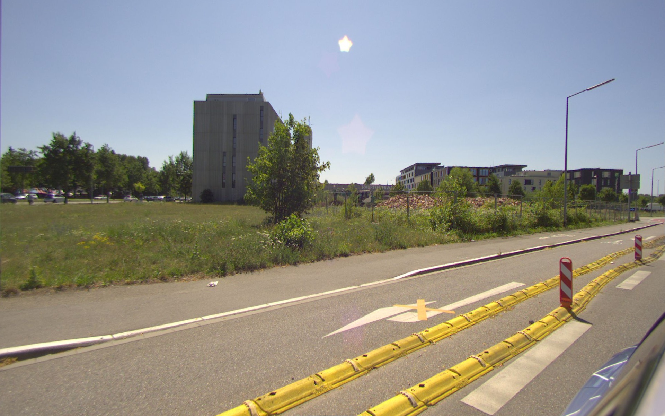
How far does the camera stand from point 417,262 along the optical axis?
855 cm

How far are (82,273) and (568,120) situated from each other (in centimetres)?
2618

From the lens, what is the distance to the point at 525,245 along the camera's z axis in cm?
1233

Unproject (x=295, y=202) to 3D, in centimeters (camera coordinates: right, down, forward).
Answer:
(-146, -6, 1562)

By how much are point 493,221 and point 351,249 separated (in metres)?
9.77

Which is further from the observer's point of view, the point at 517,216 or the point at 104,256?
the point at 517,216

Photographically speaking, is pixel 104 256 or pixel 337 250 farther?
pixel 337 250

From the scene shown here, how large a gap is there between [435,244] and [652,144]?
147 feet

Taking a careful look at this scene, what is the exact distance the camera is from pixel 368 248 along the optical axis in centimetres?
1010

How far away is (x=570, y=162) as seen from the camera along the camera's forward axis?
72.4 feet

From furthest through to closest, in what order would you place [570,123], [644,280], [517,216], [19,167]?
[19,167] → [570,123] → [517,216] → [644,280]

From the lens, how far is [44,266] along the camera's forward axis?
20.9 ft

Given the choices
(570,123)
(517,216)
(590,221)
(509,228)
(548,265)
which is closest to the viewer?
(548,265)

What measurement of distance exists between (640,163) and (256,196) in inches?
1874

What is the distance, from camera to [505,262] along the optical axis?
9.09 m

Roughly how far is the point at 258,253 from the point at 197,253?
1.37 m

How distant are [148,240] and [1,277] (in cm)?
486

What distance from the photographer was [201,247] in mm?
8139

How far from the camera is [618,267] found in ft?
27.1

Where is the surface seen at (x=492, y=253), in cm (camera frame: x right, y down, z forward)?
(496, 144, 1035)

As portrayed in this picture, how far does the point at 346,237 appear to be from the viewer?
433 inches

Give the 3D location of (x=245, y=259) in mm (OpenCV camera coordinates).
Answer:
(-1783, 1150, 7406)

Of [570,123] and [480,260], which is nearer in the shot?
[480,260]
